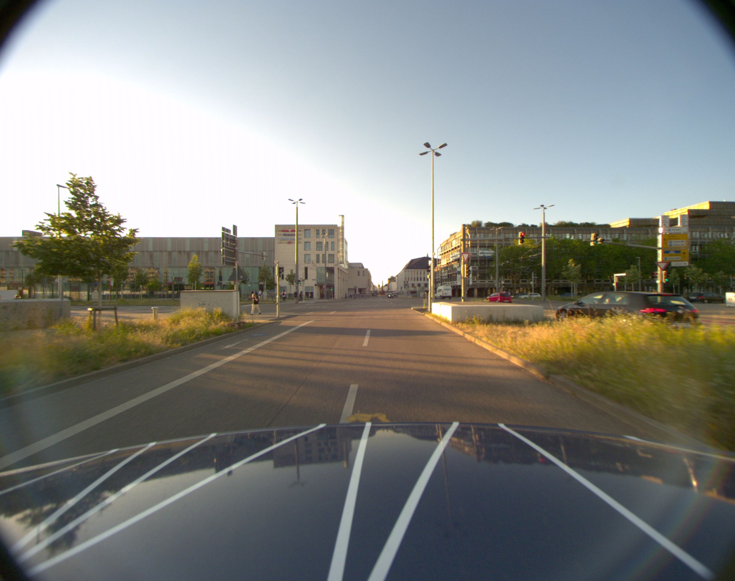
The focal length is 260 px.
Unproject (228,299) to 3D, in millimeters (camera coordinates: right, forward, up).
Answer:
(-7009, 12835, -319)

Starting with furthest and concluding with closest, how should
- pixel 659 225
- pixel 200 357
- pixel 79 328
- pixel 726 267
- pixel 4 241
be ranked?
pixel 4 241 > pixel 726 267 > pixel 659 225 > pixel 79 328 > pixel 200 357

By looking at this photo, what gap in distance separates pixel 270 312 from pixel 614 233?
10134 centimetres

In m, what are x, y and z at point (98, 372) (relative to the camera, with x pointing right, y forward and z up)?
(-5.59, 5.34, -1.64)

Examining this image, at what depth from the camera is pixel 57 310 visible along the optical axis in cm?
1388

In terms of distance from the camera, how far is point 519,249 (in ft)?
213

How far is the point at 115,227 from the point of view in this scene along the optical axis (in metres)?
10.1

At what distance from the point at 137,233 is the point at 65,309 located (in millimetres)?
8442

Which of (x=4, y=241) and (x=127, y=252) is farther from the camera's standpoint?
(x=4, y=241)

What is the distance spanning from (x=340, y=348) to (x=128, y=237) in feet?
33.2

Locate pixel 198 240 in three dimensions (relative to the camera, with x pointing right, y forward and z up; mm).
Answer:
(-47657, 71949, 14582)

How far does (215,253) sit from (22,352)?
7580 centimetres

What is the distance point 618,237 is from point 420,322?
90560 millimetres

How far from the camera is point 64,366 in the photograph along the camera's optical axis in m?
5.24

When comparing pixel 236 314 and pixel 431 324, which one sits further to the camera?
pixel 236 314

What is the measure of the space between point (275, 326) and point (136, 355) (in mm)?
6748

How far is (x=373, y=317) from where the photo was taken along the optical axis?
16151 millimetres

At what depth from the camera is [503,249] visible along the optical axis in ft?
218

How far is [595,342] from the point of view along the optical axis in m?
5.65

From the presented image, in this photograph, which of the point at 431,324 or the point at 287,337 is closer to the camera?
the point at 287,337

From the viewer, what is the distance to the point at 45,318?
13383mm

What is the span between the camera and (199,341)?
8.72 meters

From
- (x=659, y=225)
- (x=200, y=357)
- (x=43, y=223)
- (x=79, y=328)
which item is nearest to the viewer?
(x=200, y=357)
